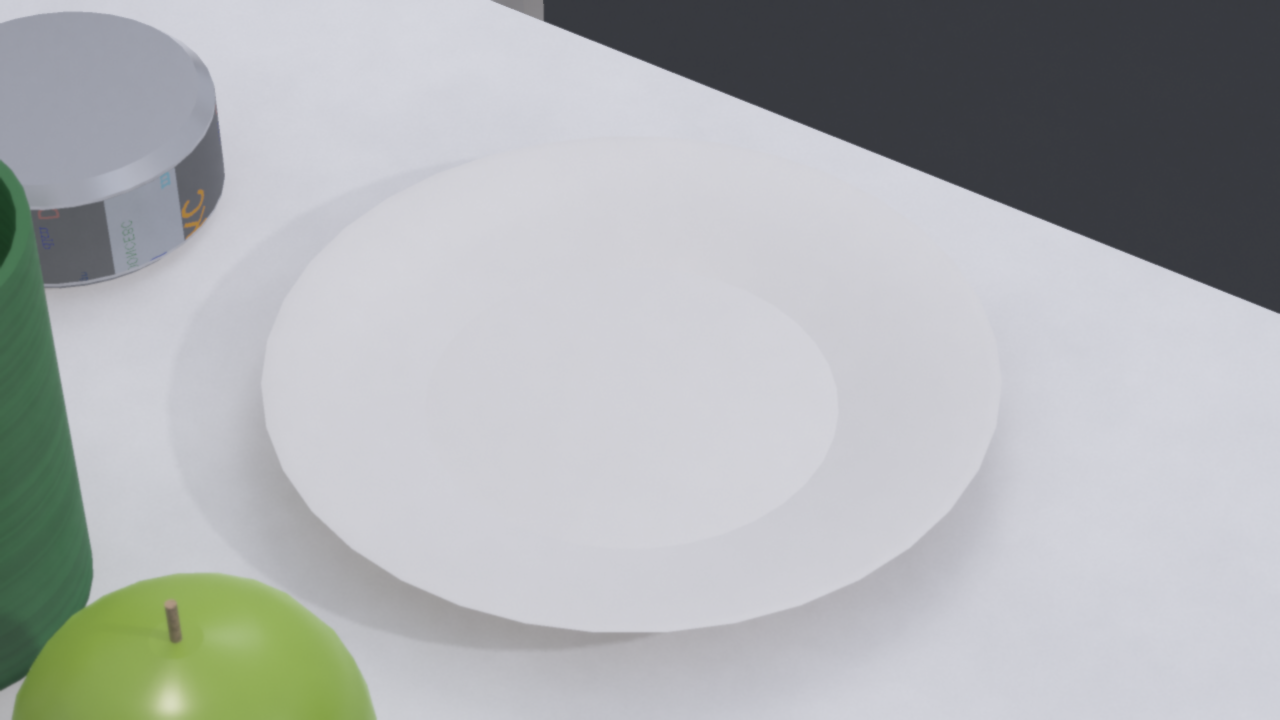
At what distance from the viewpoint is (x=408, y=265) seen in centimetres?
77.0

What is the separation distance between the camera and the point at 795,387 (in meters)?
0.747

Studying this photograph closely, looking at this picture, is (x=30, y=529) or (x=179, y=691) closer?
(x=179, y=691)

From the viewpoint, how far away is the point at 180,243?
78.8 cm

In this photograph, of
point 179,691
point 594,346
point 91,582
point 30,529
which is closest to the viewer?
point 179,691

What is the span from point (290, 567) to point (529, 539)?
5.8 cm

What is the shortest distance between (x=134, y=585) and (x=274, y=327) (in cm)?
14.3

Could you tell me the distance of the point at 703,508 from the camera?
2.345 ft

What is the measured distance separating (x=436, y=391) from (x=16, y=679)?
0.132 metres

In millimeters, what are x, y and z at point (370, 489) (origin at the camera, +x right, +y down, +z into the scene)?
(-65, 31, 707)

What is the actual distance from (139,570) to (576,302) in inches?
5.47

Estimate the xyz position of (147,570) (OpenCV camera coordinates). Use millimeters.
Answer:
(-118, 50, 705)

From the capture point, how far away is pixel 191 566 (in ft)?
2.317

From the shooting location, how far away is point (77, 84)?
2.596 ft

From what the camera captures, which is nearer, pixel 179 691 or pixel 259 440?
pixel 179 691

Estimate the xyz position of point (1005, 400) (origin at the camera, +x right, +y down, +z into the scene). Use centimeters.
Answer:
(9.3, 1.0, 74.9)

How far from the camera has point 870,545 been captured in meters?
0.689

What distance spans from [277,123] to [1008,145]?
45.08 inches

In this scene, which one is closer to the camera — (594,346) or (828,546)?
(828,546)

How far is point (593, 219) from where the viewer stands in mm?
788

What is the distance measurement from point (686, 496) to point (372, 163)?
0.529ft

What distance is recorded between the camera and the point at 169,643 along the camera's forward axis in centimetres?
59.2

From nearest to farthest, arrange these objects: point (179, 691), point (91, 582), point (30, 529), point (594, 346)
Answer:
1. point (179, 691)
2. point (30, 529)
3. point (91, 582)
4. point (594, 346)
